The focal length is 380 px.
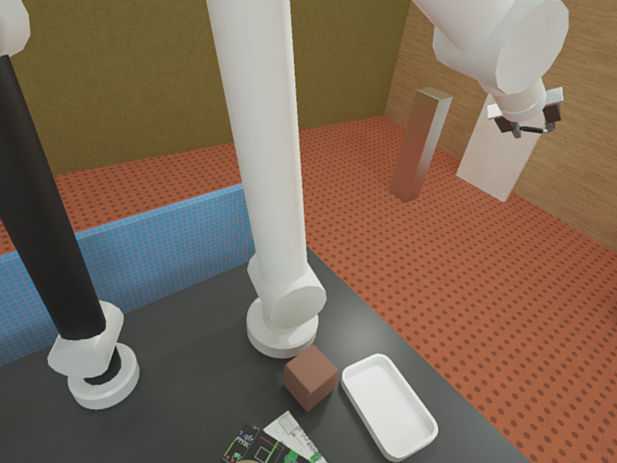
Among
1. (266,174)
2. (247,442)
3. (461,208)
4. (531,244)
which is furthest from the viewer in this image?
(461,208)

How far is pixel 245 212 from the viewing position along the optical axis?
0.840 m

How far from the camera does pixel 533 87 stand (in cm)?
48.4

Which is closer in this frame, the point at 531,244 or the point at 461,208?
the point at 531,244

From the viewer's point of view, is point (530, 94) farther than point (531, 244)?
No

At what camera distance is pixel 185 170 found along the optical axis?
8.322 ft

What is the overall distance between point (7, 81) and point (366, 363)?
57.7 cm

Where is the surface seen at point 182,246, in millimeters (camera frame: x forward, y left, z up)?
(785, 263, -32)

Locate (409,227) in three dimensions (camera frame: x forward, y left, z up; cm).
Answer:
(229.4, -60.9, 2.4)

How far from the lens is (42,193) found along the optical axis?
1.111 feet

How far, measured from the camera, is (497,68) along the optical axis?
1.281ft

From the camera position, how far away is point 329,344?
2.152ft

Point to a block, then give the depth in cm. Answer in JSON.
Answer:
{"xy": [310, 377], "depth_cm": 54.6}

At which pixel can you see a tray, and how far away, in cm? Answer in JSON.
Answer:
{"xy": [388, 407], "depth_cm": 57.9}

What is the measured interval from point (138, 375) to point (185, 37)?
2.268 metres

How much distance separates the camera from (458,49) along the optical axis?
424mm

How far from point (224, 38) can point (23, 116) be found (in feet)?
0.578

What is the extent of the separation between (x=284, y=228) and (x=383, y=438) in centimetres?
33.6

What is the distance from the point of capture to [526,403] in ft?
4.927
